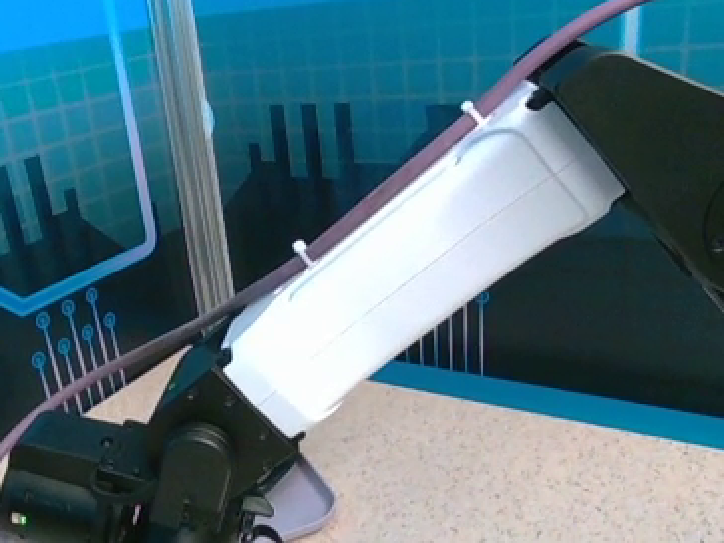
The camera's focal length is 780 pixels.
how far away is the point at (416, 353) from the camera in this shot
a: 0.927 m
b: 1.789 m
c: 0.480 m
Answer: a
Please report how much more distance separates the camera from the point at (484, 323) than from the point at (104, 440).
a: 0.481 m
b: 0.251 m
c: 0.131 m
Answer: a
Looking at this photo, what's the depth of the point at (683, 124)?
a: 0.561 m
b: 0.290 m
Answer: b
